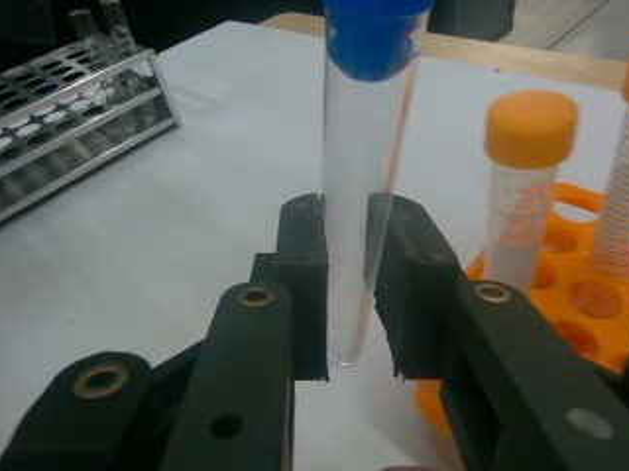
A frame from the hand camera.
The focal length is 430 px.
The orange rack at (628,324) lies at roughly 14.6 centimetres from the camera.
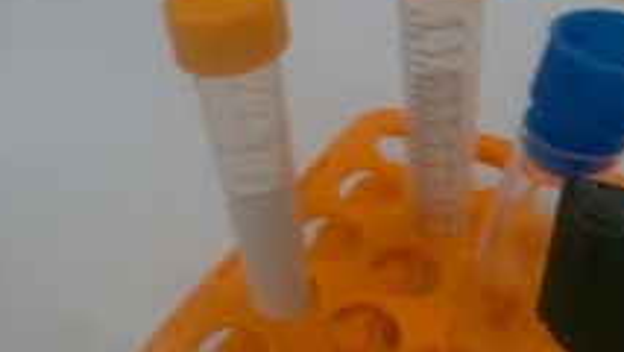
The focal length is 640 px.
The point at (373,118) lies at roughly 21.4 centimetres from the camera.
